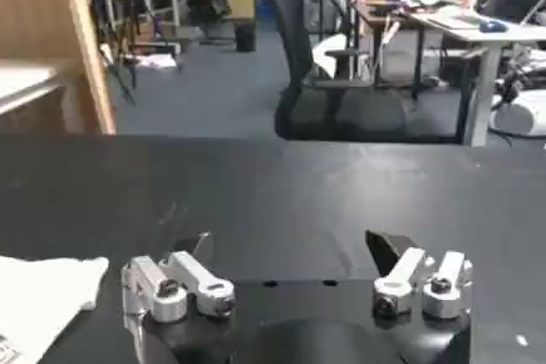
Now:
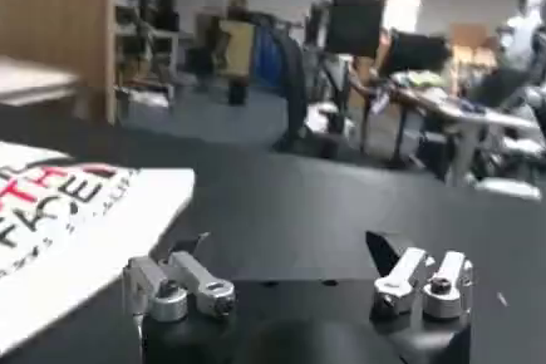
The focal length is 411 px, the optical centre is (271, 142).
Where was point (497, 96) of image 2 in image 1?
[522, 1]
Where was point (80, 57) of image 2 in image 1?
[60, 44]
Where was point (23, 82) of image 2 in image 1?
out of view
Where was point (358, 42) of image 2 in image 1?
out of view
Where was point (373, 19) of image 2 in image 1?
out of view
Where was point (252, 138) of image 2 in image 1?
[266, 85]
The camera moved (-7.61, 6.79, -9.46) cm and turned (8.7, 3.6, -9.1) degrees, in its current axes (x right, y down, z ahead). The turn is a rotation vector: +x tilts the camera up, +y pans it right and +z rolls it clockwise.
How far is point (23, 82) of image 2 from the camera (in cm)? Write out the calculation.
Match in image 1: out of view, so can't triangulate
Depth by eye ≈ 106.0 cm
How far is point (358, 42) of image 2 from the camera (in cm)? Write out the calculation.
Match in image 1: out of view, so can't triangulate
Depth by eye ≈ 241.1 cm
